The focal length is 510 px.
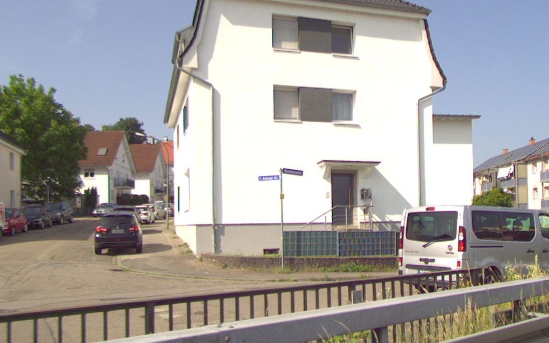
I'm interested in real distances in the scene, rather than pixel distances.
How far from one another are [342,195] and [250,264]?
8.63m

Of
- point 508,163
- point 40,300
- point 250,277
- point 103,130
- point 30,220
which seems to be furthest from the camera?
point 103,130

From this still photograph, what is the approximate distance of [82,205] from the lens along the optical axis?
63.7m

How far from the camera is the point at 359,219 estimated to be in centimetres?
2136

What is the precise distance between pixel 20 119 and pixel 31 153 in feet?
11.6

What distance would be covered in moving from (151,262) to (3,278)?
16.6 feet

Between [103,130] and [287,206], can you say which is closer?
[287,206]

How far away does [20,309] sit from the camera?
10131mm

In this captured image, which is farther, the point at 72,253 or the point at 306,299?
the point at 72,253

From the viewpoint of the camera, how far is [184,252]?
20.2m

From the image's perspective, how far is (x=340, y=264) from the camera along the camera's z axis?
16.8 metres

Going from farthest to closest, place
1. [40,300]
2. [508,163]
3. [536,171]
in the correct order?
[508,163], [536,171], [40,300]

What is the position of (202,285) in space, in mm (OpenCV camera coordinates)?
(-1848, 2842, 13244)

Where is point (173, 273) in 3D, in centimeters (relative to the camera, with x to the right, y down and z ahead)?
(-304, 297, 1554)

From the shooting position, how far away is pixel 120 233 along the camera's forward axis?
20244mm

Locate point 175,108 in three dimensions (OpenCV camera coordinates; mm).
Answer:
(-5017, -3041, 26906)

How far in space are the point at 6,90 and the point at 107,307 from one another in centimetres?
5094

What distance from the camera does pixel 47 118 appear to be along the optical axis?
56006 millimetres

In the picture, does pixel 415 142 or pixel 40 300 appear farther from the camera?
pixel 415 142

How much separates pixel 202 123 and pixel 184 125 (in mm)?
4704

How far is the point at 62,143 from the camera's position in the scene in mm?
54309

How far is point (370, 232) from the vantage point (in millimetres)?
17347

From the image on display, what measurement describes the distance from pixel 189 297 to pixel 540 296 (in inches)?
289
